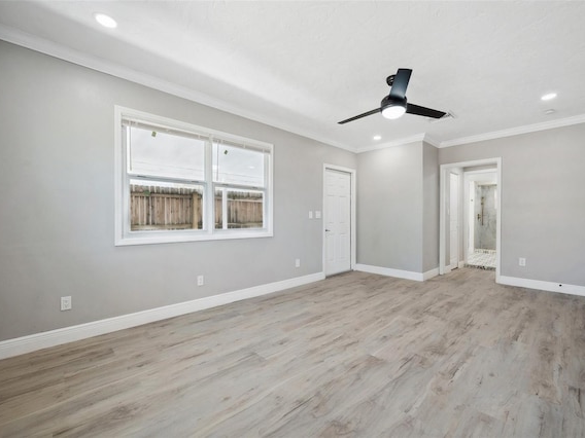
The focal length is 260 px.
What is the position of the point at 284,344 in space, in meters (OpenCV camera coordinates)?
(-0.07, 1.18, 2.47)

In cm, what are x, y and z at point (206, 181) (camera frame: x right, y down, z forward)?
(-110, -49, 346)

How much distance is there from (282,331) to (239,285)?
121 centimetres

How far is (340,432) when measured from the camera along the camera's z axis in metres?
1.46

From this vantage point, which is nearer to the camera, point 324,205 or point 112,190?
point 112,190

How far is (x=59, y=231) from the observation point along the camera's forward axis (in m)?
2.49

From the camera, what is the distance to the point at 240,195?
3.85m

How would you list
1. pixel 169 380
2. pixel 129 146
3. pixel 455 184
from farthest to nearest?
pixel 455 184, pixel 129 146, pixel 169 380

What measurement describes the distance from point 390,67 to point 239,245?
9.18 feet

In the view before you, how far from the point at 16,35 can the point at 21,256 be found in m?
1.85

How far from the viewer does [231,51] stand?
2.49 metres

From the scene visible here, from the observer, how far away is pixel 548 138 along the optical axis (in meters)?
4.11

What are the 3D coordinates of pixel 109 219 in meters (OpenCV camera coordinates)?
(-1.84, 0.01, 2.73)

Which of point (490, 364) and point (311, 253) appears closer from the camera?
point (490, 364)

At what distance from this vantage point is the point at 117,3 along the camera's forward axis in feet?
6.45

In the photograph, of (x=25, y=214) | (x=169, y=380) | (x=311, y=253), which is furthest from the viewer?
(x=311, y=253)

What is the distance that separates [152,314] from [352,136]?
417 cm

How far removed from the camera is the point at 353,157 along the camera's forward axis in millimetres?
5709

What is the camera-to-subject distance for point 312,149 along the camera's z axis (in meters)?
4.81

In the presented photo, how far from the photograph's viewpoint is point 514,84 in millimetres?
2910

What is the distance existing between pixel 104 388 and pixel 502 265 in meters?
5.67

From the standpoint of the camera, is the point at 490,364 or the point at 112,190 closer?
the point at 490,364

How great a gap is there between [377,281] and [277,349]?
2.95 metres
